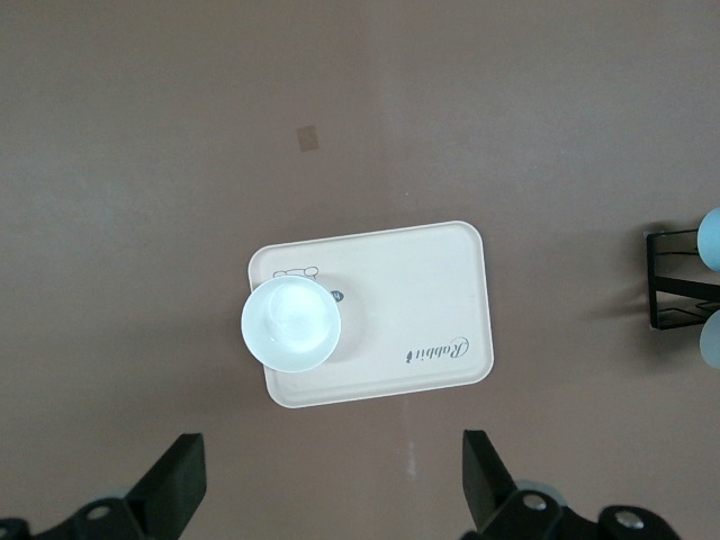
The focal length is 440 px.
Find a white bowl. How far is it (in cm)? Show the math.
Pixel: (290, 315)
Edges: (241, 324), (340, 324)
Span in the image = 340 − 241 = 99 px
Physical span ≈ 11.9 cm
Distance = focal length × physical span ÷ span in the image = 440 × 11.9 ÷ 99 = 52.9 cm
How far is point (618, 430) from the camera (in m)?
0.607
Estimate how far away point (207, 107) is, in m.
0.547
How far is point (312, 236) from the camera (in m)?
0.568
